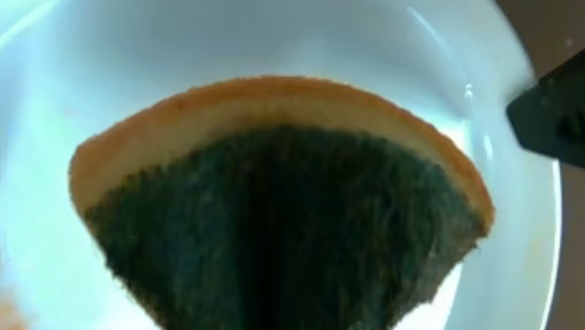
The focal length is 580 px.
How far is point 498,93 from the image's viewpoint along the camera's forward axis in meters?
0.17

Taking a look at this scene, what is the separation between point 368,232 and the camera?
77mm

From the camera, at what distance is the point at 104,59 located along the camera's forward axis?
12.9cm

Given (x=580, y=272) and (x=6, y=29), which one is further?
(x=580, y=272)

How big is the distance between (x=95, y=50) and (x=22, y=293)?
57mm

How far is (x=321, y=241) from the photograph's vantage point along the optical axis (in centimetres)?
7.5

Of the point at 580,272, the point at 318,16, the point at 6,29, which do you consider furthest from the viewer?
the point at 580,272

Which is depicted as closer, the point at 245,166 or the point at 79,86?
the point at 245,166

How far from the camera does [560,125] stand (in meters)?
0.15

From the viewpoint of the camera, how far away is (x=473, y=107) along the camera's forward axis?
17.4 centimetres

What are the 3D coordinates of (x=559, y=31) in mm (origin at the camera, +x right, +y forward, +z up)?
(90, 192, 45)

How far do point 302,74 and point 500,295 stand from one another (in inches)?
4.10

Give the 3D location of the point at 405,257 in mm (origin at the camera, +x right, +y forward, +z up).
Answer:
(15, 78, -12)

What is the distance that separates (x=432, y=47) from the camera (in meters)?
0.16

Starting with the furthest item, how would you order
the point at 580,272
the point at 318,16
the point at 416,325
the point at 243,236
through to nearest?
the point at 580,272, the point at 416,325, the point at 318,16, the point at 243,236

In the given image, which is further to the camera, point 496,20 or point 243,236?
point 496,20

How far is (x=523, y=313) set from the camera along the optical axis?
197 mm

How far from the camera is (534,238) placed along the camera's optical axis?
0.19m

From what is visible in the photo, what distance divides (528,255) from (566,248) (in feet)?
0.10

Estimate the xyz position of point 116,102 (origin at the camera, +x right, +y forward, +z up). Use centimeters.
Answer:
(-4.0, 13.1, 1.4)
